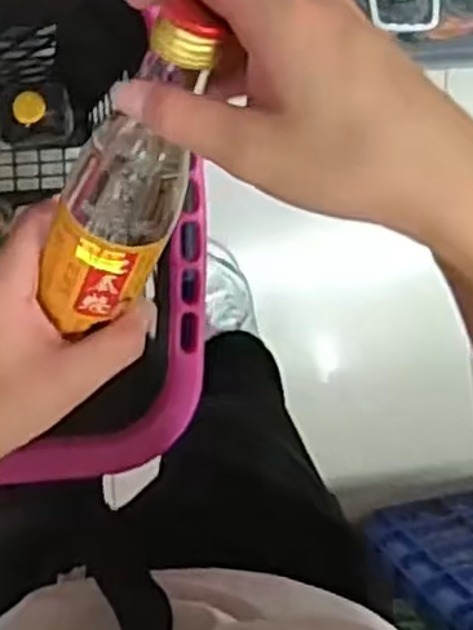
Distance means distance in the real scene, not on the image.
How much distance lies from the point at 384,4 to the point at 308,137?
0.794 m

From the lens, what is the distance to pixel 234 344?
1.241m

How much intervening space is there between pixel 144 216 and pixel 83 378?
91 mm

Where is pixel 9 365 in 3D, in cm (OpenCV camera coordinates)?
(-10.5, 2.3, 39.8)

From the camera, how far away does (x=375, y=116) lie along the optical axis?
29.2 cm

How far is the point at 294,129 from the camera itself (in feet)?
0.978

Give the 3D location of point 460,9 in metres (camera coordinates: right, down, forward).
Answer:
(0.286, -0.389, 1.080)

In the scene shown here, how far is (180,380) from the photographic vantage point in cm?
61.6

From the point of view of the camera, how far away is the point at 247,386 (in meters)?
1.165

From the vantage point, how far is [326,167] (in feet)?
0.980

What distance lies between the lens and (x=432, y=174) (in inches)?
11.80

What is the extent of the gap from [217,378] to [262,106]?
867mm

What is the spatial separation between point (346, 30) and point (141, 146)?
104 millimetres

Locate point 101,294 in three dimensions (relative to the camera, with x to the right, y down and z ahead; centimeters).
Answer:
(-6.4, -1.0, 40.5)

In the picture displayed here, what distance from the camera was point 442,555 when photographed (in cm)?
126.7

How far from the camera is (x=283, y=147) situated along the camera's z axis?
300 millimetres
